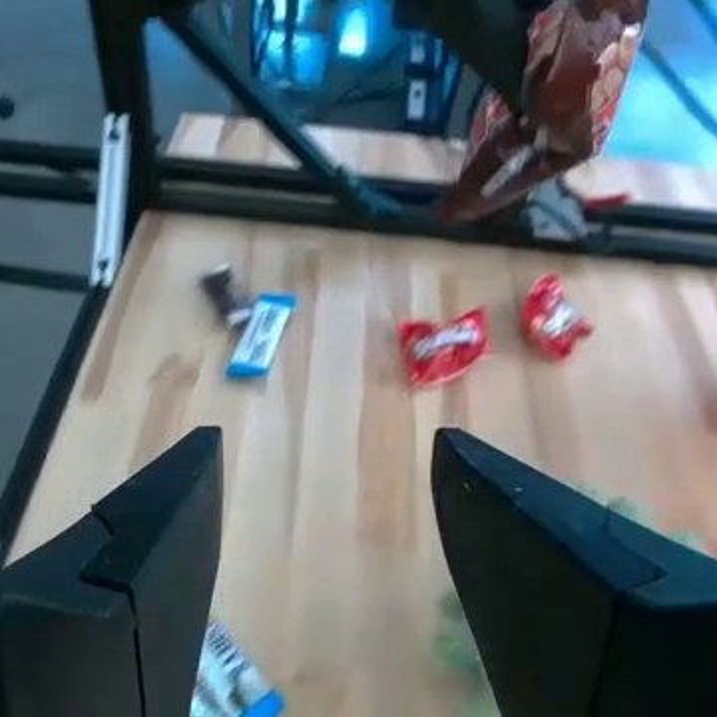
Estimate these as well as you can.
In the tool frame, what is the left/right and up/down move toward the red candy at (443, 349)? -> 12.1 centimeters to the right, 13.0 centimeters down
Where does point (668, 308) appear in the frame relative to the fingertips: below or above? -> above
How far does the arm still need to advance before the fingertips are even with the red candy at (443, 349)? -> 41.1 centimeters
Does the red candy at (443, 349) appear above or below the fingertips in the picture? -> above
